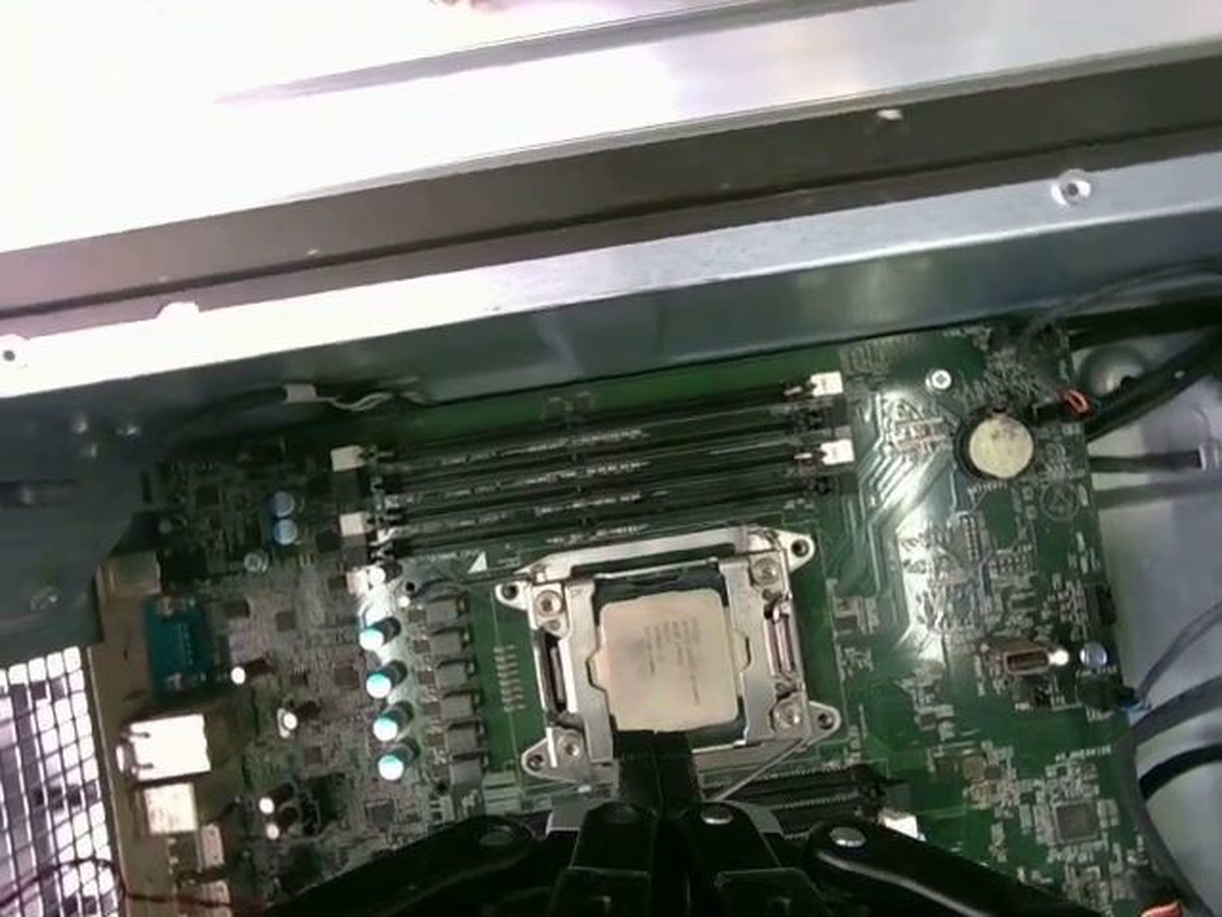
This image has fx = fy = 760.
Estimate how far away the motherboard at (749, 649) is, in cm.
23.5
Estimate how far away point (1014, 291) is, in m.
0.20
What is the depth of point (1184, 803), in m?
0.25
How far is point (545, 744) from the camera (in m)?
0.24
